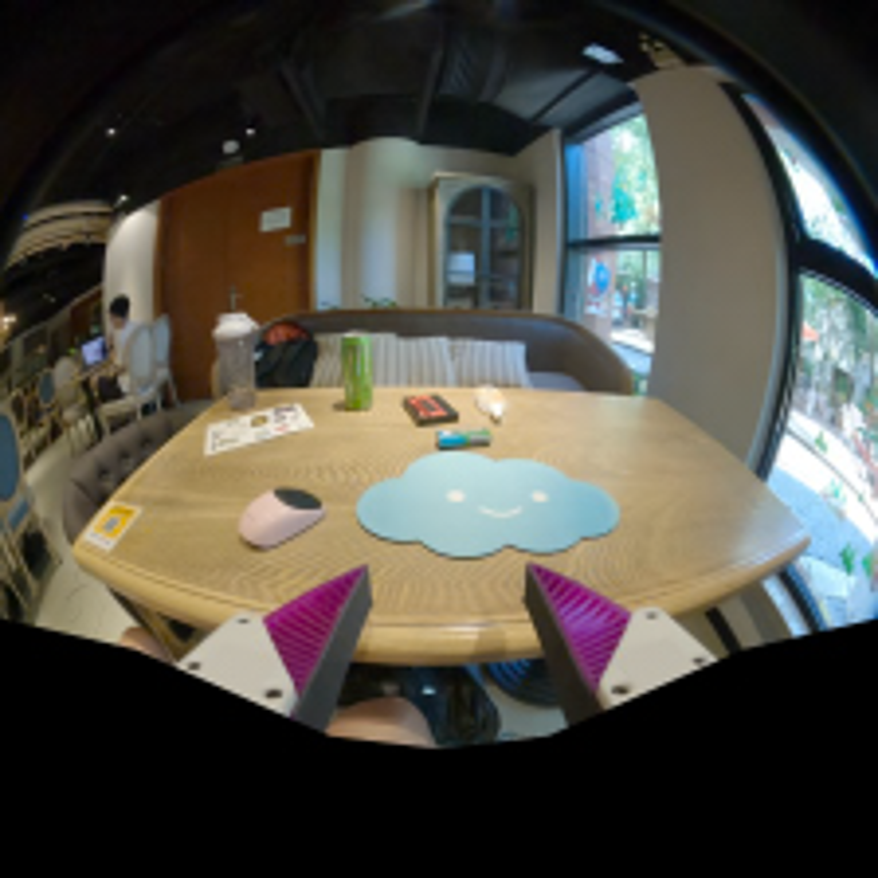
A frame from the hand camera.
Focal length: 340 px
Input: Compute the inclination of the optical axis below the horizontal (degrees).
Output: 27°
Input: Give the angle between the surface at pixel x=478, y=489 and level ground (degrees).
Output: 1°
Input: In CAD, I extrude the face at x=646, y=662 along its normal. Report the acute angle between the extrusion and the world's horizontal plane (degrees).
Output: 63°
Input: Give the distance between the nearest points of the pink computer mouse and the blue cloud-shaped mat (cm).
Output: 3.9 centimetres
